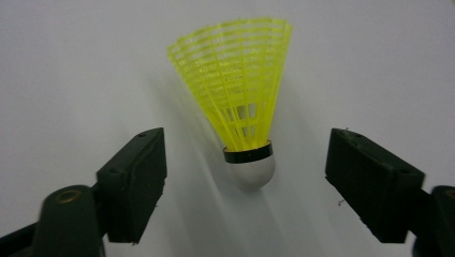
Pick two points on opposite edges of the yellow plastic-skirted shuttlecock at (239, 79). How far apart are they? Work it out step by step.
Physical size ≈ 4.8 cm
Endpoints: (200, 105), (287, 50)
Apparent size = sqrt((287 - 200)^2 + (105 - 50)^2) = 103 px
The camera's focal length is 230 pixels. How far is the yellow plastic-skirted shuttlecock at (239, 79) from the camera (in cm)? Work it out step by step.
Depth = focal length * physical size / apparent size = 230 * 4.8 / 103 = 10.7 cm
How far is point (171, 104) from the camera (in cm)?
14.0
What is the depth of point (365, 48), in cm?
18.4
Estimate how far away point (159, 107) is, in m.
0.14
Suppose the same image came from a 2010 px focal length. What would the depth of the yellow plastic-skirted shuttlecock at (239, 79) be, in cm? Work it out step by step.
Depth = focal length * physical size / apparent size = 2010 * 4.8 / 103 = 93.7 cm
